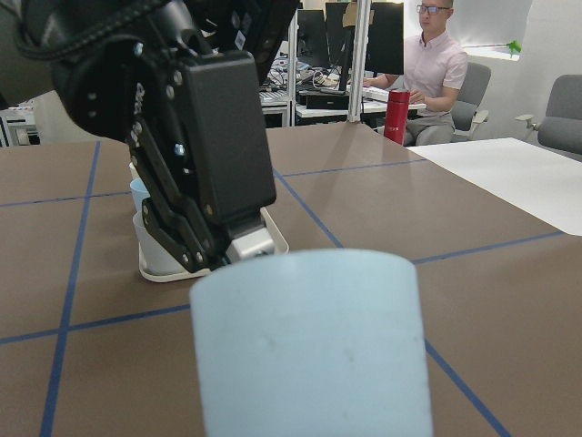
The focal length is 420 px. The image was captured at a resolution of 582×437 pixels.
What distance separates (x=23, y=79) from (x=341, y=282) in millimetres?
222

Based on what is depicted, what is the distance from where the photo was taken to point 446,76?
2298 millimetres

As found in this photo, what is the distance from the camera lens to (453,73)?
7.481ft

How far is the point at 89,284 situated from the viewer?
0.58 m

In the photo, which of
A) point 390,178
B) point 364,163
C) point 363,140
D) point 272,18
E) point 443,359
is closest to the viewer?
point 272,18

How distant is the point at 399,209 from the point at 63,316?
1.917 ft

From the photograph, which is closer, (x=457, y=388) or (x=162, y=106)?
(x=162, y=106)

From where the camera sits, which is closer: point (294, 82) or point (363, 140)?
point (363, 140)

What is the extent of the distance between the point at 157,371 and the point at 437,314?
1.124 feet

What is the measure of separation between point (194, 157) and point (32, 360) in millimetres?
406

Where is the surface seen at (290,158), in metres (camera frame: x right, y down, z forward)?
(-0.004, -0.147, 1.063)

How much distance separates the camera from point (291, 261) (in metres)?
0.14

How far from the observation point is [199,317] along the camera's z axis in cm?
15.8

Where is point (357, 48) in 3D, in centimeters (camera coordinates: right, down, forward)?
(20.1, -51.5, 128.7)

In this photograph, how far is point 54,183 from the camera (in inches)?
35.25

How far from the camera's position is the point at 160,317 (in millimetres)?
523

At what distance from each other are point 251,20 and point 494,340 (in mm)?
454

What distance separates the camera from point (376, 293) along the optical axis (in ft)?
0.49

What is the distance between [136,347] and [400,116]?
3.458ft

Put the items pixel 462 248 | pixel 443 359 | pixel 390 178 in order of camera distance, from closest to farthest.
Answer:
pixel 443 359, pixel 462 248, pixel 390 178

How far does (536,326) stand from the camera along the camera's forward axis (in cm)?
52.0

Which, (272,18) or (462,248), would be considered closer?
(272,18)

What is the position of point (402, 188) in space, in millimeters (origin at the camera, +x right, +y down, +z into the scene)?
(236, -60, 900)
